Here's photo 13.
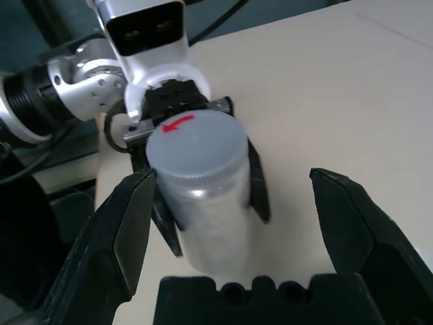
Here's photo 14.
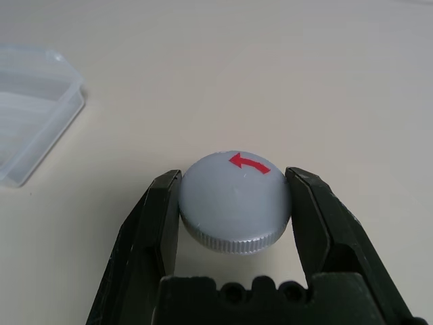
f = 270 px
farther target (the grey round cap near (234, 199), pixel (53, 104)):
Pixel (53, 104)
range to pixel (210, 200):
11 cm
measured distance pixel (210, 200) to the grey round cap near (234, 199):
1 cm
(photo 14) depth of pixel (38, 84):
25 cm
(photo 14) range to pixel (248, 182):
11 cm
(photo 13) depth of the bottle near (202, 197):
13 cm
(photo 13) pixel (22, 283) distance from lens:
67 cm
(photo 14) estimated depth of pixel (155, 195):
10 cm
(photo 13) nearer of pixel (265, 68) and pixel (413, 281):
Pixel (413, 281)
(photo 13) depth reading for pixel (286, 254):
25 cm
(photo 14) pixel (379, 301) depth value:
6 cm
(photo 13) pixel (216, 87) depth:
50 cm
